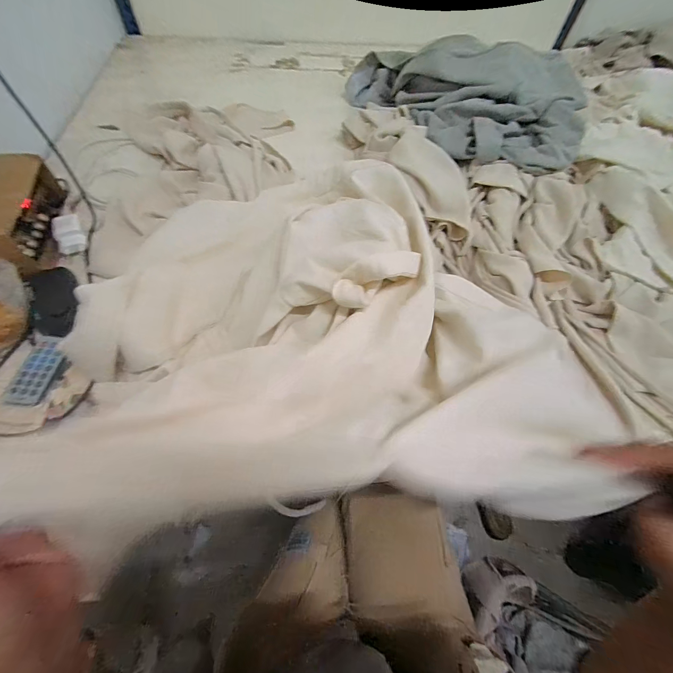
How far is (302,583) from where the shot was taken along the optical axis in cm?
44.3

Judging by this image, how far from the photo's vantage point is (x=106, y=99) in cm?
67.0

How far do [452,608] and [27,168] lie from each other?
80.9cm

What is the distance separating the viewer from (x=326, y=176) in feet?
1.62

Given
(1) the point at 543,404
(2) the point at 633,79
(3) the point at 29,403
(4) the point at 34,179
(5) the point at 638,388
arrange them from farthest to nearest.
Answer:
(2) the point at 633,79
(4) the point at 34,179
(5) the point at 638,388
(3) the point at 29,403
(1) the point at 543,404

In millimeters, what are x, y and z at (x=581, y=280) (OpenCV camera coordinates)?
(355, -81, 458)

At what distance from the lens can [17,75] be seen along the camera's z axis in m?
0.55

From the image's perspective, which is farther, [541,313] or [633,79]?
[633,79]

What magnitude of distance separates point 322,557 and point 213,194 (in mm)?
574

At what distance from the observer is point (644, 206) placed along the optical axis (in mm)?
474

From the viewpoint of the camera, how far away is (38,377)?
0.36 m

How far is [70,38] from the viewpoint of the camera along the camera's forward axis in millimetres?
651

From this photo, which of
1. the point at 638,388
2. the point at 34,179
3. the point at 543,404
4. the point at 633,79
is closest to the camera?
the point at 543,404

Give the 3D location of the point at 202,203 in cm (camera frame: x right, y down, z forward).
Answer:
(-20.4, -20.2, 48.1)

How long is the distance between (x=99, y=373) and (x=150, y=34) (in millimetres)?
1029

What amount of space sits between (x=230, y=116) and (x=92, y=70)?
363 millimetres

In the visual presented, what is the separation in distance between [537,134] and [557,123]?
29mm

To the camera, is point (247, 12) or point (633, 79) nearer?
point (633, 79)

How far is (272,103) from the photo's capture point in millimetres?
722

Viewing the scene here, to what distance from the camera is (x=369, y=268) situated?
31.8 centimetres

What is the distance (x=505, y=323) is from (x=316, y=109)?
0.67 metres

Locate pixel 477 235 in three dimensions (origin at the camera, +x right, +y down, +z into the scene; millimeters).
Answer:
(218, -156, 488)

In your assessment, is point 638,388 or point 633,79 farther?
point 633,79
